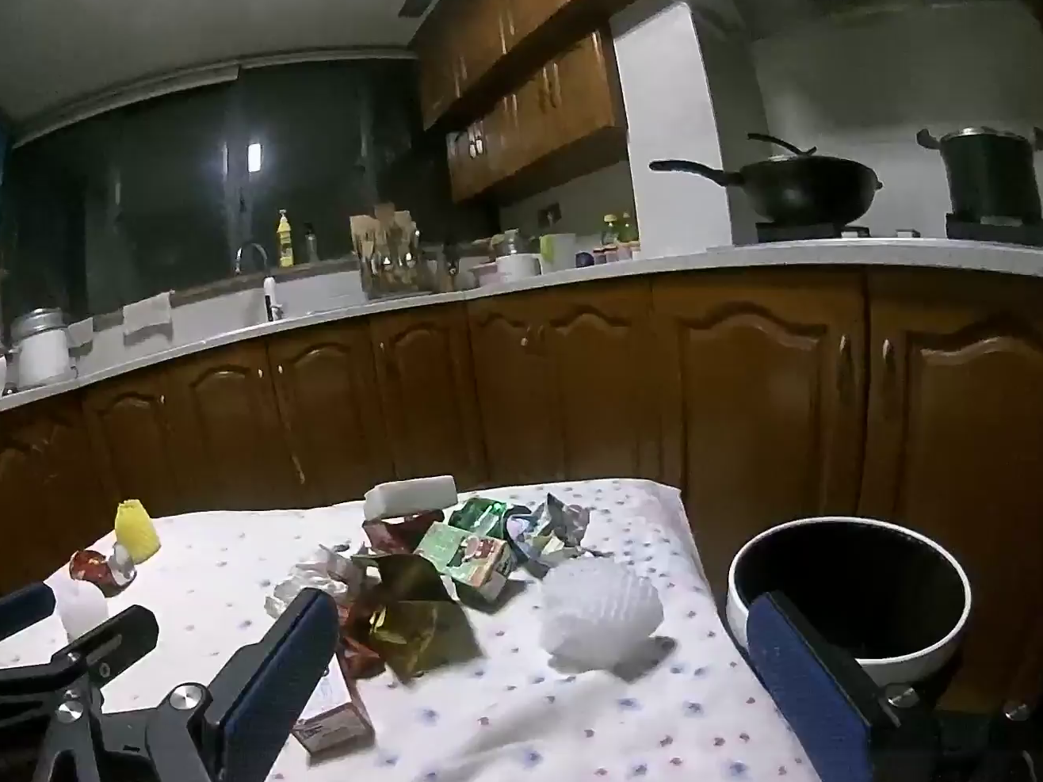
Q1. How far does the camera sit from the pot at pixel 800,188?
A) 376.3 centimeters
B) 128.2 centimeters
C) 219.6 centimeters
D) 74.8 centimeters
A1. D) 74.8 centimeters

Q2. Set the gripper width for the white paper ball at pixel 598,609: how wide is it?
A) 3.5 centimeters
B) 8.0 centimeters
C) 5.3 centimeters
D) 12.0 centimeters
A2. B) 8.0 centimeters

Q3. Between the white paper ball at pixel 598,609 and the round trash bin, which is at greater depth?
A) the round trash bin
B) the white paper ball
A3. A) the round trash bin

